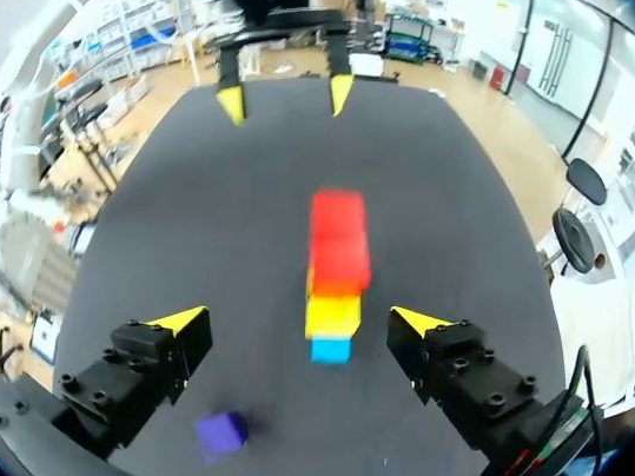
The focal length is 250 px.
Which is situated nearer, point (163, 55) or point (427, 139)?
point (427, 139)

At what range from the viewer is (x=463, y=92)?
2420 millimetres

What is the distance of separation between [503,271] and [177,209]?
0.434 metres

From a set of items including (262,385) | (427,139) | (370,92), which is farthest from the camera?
(370,92)

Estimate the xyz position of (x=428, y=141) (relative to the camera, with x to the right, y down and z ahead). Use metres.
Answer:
(0.199, -0.168, 0.389)

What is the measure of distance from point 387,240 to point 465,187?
0.587 ft

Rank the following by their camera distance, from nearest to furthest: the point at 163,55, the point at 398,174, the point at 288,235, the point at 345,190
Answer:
the point at 288,235, the point at 345,190, the point at 398,174, the point at 163,55

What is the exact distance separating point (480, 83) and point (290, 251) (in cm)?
449.0

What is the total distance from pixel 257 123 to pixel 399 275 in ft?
1.121

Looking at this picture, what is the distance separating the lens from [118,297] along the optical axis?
218mm

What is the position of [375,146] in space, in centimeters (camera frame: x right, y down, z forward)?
(9.2, -14.4, 36.9)

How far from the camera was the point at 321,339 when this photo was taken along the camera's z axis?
185mm

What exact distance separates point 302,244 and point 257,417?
18.4 cm

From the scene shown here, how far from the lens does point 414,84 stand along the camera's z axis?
2.348m

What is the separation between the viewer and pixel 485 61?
2.864 m

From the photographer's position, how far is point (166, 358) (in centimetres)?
6.2

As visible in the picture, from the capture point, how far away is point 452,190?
32.5cm

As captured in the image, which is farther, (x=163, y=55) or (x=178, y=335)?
(x=163, y=55)

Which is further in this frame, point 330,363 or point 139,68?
point 139,68

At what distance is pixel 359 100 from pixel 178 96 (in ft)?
8.454

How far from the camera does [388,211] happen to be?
299 mm

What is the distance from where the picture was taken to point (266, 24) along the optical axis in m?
0.168

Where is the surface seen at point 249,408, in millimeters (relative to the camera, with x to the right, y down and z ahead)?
(-58, 152, 177)
